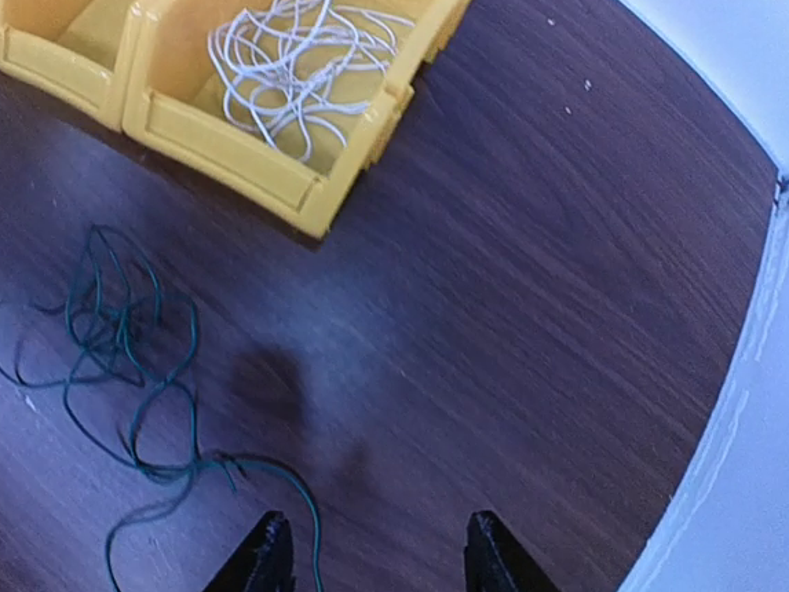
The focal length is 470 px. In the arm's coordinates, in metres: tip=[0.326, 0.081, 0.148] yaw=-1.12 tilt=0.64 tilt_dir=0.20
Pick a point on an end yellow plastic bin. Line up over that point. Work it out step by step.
End yellow plastic bin: pixel (174, 114)
Where the gripper would land: (330, 452)
Offset right in the image ≈ -0.079 m
Offset up in the image ≈ 0.156 m
Image right, in the arm's axes = (cos(yaw), sin(yaw)) = (cos(-1.12), sin(-1.12)) = (0.436, -0.900)
Image up, in the arm's axes = (-sin(yaw), cos(yaw)) = (0.900, 0.436)
Move = offset right × image right + offset up × image up = -0.079 × (0.436, -0.900) + 0.156 × (0.900, 0.436) = (0.106, 0.139) m
Goal = tip + move = (0.326, 0.081) + (0.106, 0.139) = (0.432, 0.220) m
Distance to move = √(0.106² + 0.139²) = 0.175 m
Already lined up (within 0.02 m)? 0.175 ≥ 0.02, so no
